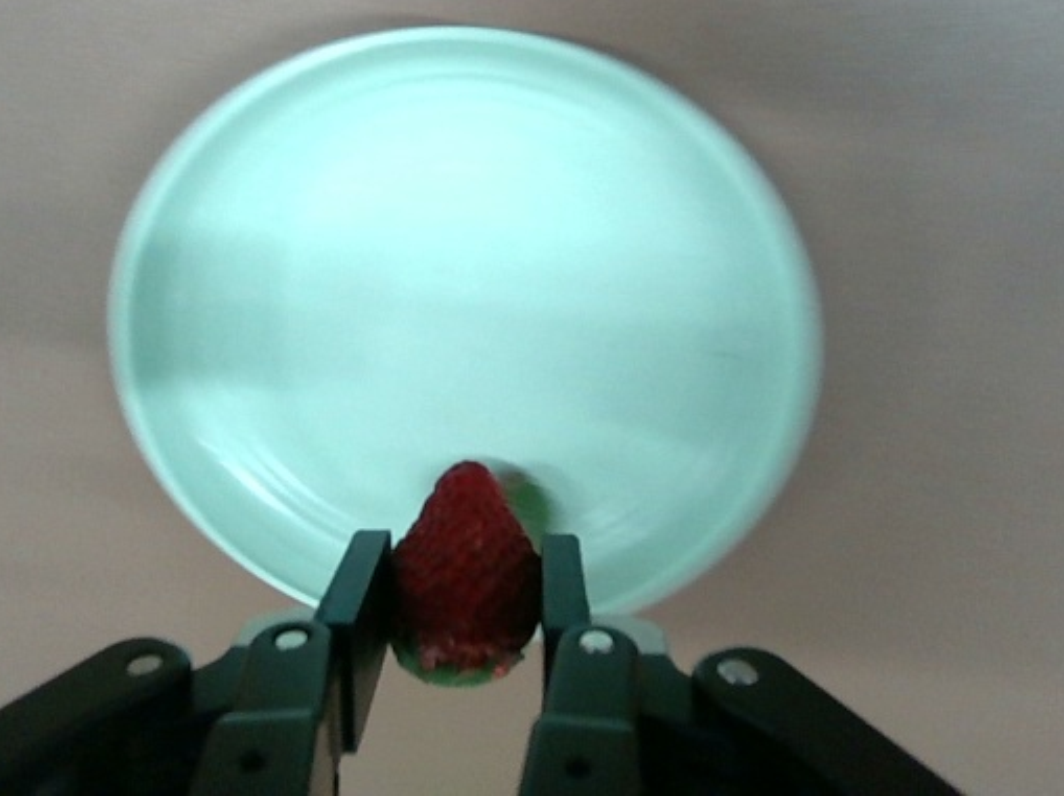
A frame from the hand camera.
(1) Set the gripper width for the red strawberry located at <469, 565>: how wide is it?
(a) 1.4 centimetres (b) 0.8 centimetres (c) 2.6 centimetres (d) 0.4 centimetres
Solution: c
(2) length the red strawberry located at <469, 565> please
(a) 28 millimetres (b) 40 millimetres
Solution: b
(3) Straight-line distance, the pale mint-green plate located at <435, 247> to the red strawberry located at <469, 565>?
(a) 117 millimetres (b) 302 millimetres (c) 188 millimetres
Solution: a
